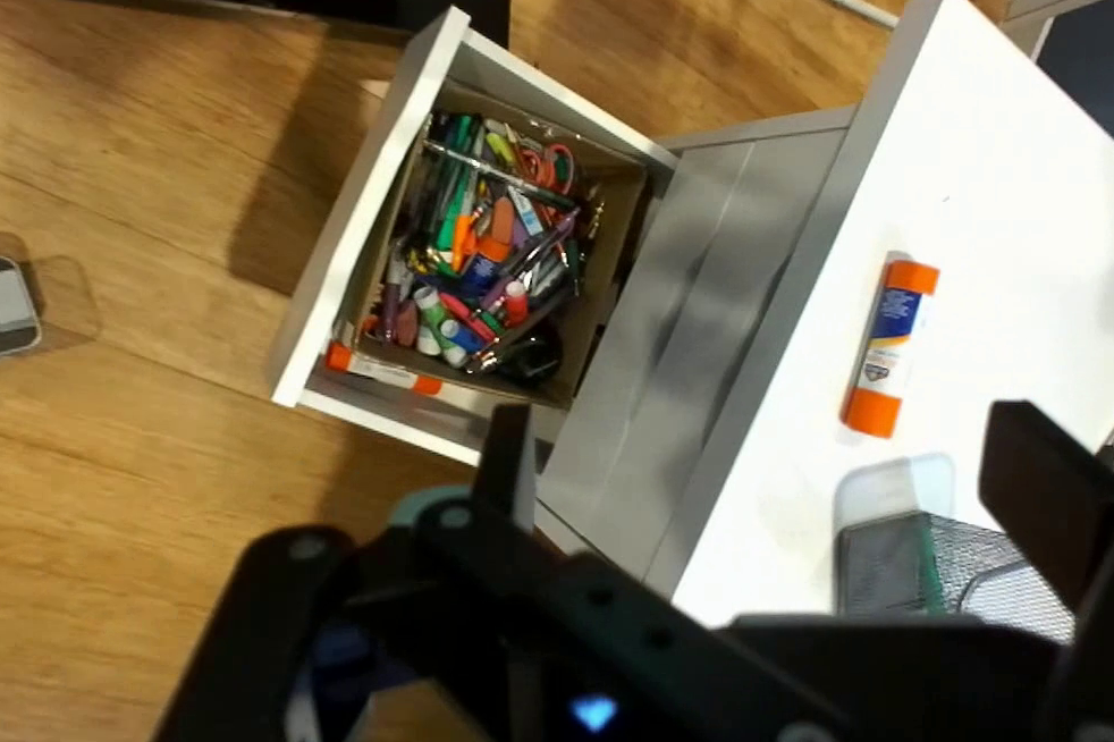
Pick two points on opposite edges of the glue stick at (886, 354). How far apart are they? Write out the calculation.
Actual size ≈ 10.9 cm
Opposite edges: (864, 433), (913, 261)
Size in pixels = √((913 − 864)² + (433 − 261)²) = 179 px
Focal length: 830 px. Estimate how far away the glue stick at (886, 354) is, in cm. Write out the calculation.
Distance = focal length × actual size ÷ size in pixels = 830 × 10.9 ÷ 179 = 50.5 cm
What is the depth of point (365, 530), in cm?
116.5
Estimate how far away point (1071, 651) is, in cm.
8.0
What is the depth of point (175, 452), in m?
1.049
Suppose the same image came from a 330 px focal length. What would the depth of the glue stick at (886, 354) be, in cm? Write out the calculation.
Distance = focal length × actual size ÷ size in pixels = 330 × 10.9 ÷ 179 = 20.1 cm
